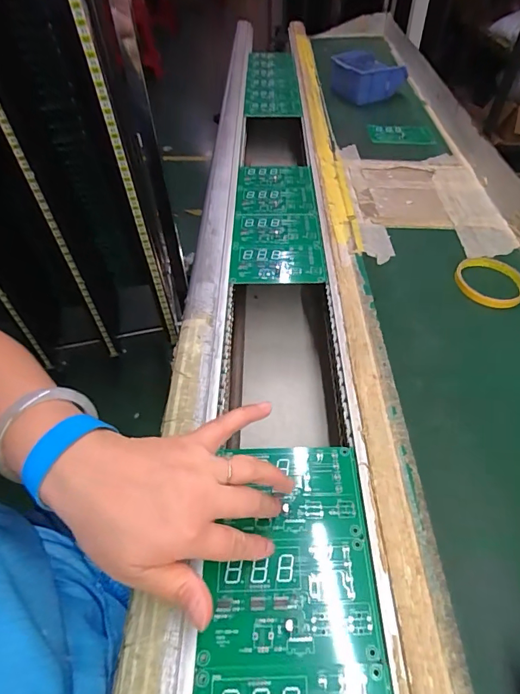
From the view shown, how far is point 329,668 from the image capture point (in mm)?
278

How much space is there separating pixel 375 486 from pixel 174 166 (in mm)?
2512

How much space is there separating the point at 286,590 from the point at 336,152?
72.7 centimetres

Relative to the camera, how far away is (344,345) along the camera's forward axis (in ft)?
1.475

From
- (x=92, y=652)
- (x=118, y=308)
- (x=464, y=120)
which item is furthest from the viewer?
(x=118, y=308)

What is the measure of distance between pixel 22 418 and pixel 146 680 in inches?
7.28

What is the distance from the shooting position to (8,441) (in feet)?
0.986

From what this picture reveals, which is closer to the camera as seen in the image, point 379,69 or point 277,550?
point 277,550

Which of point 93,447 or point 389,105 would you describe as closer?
point 93,447

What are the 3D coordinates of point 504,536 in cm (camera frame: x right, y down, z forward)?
(19.0, 14.6, 32.3)

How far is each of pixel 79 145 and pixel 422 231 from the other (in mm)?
789

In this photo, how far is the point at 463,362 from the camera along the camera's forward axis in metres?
0.425

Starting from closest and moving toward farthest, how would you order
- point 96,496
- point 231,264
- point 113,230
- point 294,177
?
1. point 96,496
2. point 231,264
3. point 294,177
4. point 113,230

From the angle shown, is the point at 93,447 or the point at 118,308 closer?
the point at 93,447

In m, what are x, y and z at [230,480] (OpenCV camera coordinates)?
(-0.019, 0.091, 0.295)

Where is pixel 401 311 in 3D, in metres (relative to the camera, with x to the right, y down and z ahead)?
(0.164, -0.042, 0.475)

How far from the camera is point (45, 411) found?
1.012 feet

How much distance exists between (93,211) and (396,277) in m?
0.872

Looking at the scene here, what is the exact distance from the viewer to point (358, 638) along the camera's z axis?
28.8 cm

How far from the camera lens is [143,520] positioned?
26.0cm

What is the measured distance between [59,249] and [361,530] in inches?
32.10

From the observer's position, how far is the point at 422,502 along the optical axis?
1.094 ft

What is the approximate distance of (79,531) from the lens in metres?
0.262
